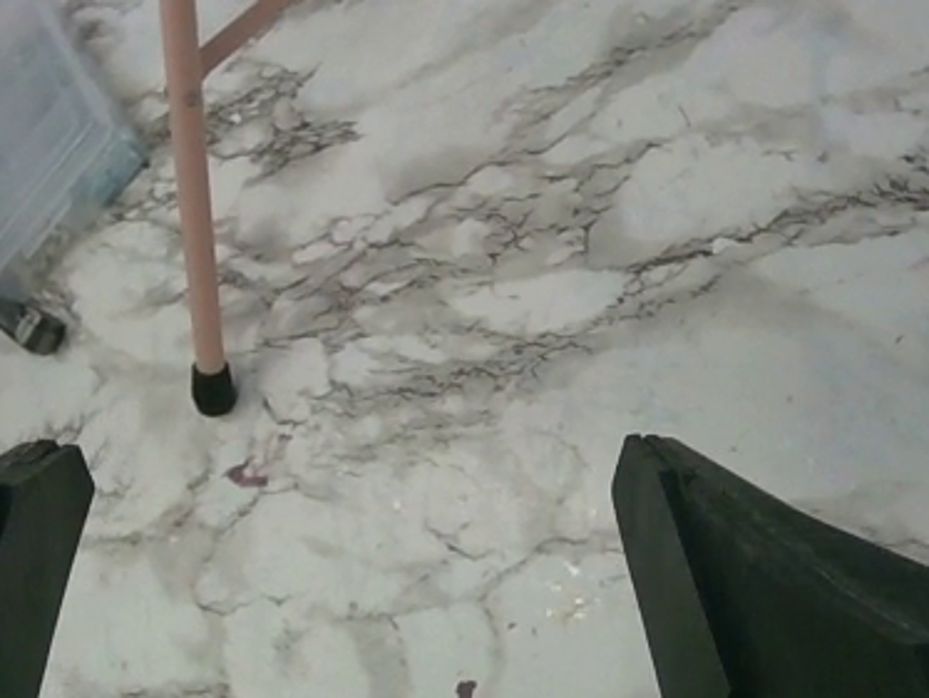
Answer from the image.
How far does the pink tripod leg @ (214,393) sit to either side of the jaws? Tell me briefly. Probably 2.8 in left.
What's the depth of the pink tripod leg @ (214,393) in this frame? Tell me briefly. Approximately 17.9 in.
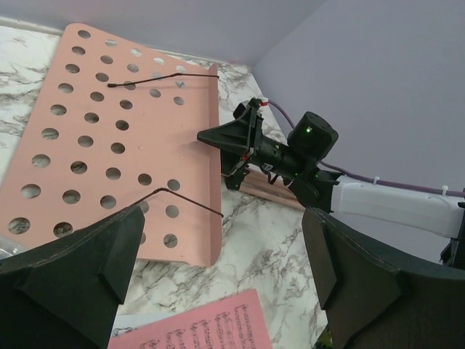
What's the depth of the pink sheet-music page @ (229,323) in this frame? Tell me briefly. Approximately 18.3 in.
